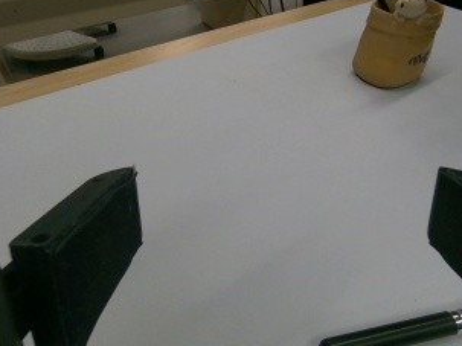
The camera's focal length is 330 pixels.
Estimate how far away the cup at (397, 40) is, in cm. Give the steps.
Actual size: about 7.3 cm
Endpoints: (364, 29), (429, 52)
Size in pixels = sqrt((429 - 364)^2 + (52 - 29)^2) = 69 px
Distance from the camera = focal length * actual size / size in pixels = 330 * 7.3 / 69 = 34.9 cm
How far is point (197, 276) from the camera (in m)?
0.206
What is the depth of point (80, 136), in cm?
31.0
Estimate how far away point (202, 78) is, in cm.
39.1
